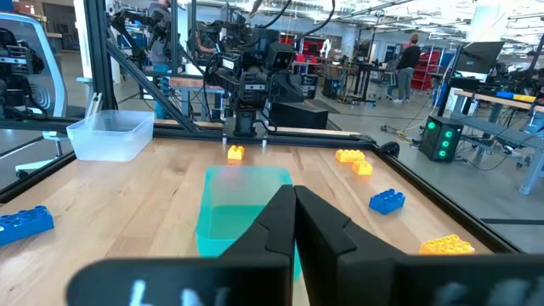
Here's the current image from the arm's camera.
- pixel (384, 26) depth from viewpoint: 4.18 m
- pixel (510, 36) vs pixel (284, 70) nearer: pixel (284, 70)
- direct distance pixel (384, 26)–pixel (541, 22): 1.82 m
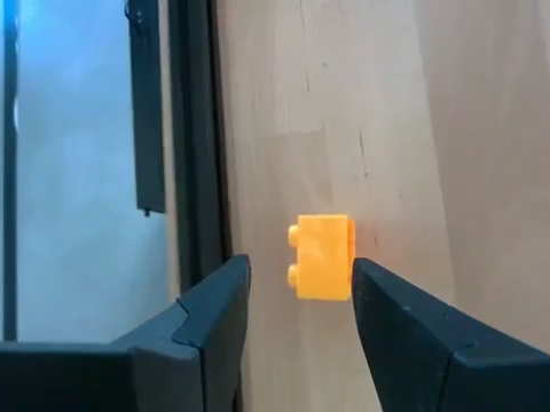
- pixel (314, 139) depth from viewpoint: 0.18 m
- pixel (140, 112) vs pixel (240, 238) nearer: pixel (240, 238)
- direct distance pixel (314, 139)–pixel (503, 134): 0.08 m
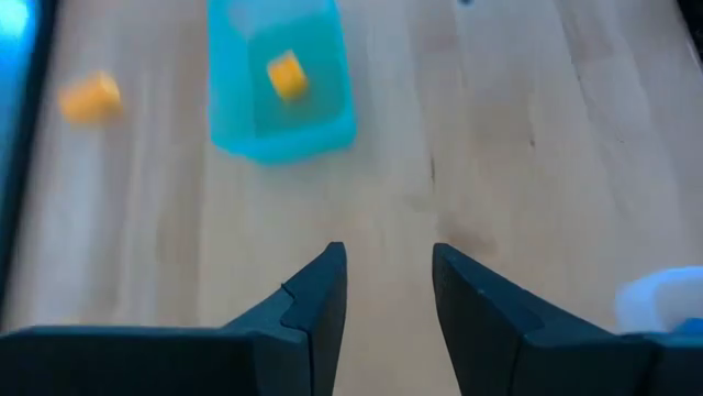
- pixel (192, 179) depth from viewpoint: 0.39 m
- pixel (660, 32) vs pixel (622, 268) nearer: pixel (622, 268)
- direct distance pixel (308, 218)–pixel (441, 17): 0.25 m
